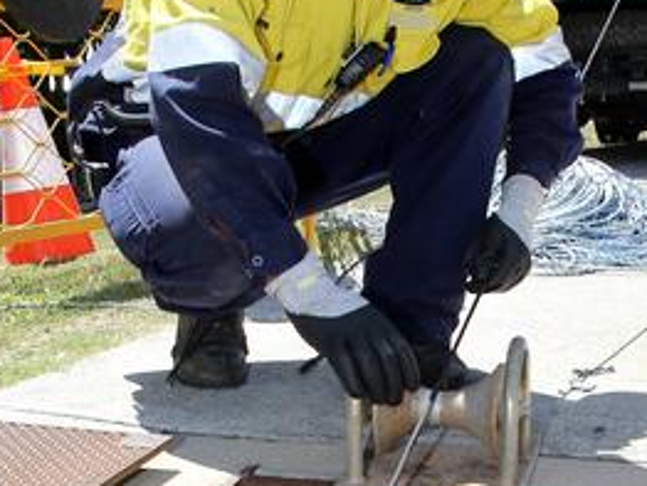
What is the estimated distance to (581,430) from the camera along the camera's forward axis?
79.2 inches

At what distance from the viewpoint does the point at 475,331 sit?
287cm

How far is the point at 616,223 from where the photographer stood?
4.03 metres

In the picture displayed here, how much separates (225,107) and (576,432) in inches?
37.6

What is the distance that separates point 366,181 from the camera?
2.35 meters

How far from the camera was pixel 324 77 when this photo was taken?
6.81 feet

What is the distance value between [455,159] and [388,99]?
236 millimetres

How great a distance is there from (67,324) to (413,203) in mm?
1545

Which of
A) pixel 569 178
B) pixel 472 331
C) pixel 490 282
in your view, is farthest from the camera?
pixel 569 178

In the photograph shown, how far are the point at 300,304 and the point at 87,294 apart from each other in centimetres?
223

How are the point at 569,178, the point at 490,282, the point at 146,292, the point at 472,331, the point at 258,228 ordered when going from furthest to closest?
1. the point at 569,178
2. the point at 146,292
3. the point at 472,331
4. the point at 490,282
5. the point at 258,228

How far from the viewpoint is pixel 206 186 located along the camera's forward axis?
1693 mm

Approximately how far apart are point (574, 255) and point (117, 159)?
200cm

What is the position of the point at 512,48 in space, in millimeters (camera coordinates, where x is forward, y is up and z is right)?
(2264, 430, 422)

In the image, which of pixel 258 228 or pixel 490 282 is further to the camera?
pixel 490 282

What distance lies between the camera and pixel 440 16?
2107 mm

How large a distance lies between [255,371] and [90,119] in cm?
71

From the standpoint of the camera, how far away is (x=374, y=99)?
223cm

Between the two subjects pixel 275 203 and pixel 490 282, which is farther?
pixel 490 282

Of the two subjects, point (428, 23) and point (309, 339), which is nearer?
point (309, 339)

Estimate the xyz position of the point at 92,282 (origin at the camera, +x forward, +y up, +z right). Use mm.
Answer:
(4027, -160, -886)

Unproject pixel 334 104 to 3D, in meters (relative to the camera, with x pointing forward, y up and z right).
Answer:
(2.06, 0.27, 0.03)

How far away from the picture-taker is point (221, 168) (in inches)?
65.9
